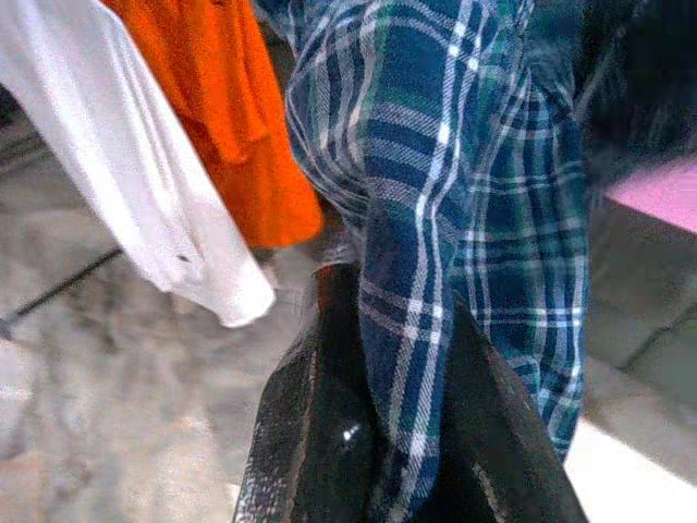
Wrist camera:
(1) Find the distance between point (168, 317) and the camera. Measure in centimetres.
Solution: Approximately 97.4 centimeters
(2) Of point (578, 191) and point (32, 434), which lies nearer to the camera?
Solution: Point (578, 191)
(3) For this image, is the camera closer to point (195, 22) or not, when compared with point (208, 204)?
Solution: Yes
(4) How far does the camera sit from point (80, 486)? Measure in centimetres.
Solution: Approximately 77.8 centimeters
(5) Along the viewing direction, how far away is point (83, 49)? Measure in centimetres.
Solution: Approximately 53.7 centimeters
